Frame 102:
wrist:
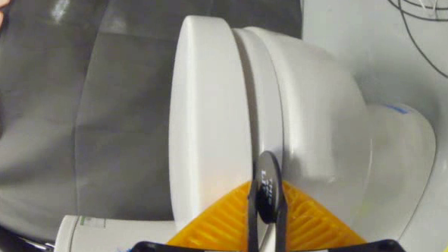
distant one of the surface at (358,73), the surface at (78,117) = the surface at (78,117)
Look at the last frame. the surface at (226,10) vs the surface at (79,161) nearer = the surface at (79,161)
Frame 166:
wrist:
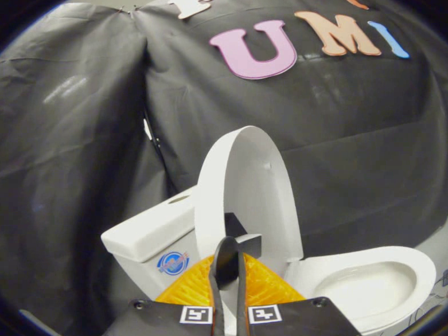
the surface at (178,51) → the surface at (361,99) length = 74.2 cm
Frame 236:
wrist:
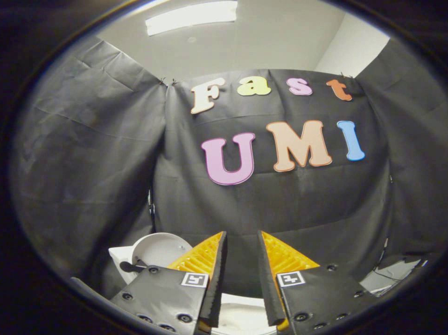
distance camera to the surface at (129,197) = 65.6 cm
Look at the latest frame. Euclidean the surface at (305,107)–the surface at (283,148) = 37.5 cm
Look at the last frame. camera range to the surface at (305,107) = 77.2 cm
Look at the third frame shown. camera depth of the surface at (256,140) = 77.0 cm
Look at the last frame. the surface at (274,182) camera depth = 70.3 cm
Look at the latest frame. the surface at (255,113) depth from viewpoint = 80.9 cm
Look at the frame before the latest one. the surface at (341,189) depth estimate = 57.7 cm
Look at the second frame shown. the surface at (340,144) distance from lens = 56.1 cm
